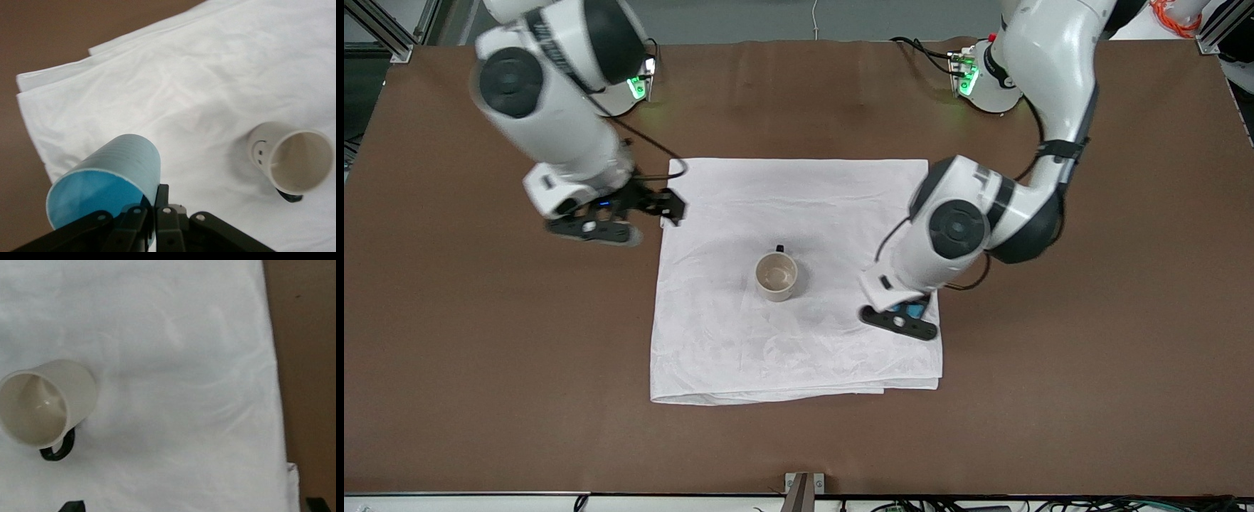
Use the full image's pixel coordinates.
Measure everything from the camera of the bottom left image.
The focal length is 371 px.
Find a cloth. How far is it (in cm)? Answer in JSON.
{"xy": [153, 284], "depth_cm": 47.7}
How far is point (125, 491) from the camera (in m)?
0.519
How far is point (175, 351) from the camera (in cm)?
49.1
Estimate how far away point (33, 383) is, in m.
0.485
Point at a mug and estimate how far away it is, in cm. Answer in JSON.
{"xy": [42, 403], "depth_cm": 49.6}
